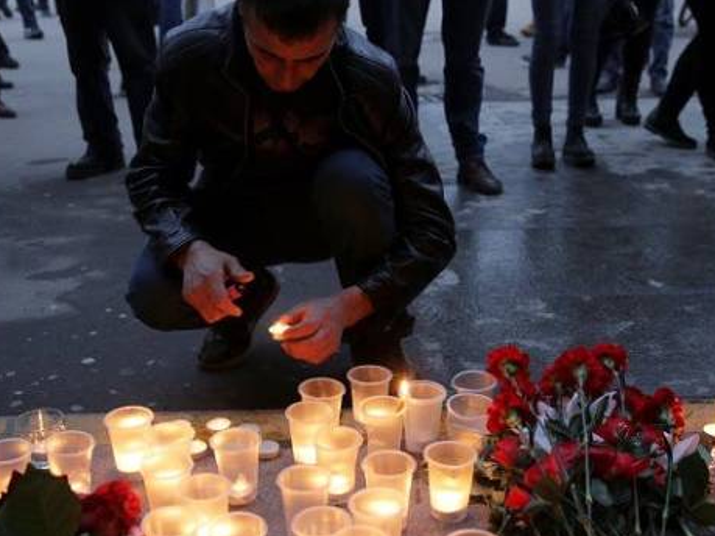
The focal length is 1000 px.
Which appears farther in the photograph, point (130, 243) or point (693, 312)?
point (130, 243)

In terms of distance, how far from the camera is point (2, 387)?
2940 millimetres

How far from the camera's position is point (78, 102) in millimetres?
5501

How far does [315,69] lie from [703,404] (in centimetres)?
134

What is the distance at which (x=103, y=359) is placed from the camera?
10.3 ft

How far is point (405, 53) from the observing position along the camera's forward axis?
15.8ft

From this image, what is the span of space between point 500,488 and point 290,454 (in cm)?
53

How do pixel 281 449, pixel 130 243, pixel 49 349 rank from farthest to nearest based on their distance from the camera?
pixel 130 243
pixel 49 349
pixel 281 449

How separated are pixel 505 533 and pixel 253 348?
1.39 meters

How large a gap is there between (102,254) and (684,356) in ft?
7.75

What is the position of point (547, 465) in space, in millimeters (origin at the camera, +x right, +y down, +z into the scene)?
(366, 380, 1927)

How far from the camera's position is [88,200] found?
200 inches

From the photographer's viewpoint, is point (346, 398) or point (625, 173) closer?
point (346, 398)

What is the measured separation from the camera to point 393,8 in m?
4.77

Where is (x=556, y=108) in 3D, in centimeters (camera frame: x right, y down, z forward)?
(152, -122, 768)

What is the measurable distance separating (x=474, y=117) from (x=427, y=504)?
3.13 metres

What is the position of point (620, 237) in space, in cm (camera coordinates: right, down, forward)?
(114, -13, 438)

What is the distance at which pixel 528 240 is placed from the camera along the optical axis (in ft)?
14.1

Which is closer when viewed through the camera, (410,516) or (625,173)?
(410,516)

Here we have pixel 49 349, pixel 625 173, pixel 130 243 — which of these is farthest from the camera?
pixel 625 173

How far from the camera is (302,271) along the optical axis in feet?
12.8

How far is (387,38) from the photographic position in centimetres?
489

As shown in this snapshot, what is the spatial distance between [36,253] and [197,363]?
1.49 m
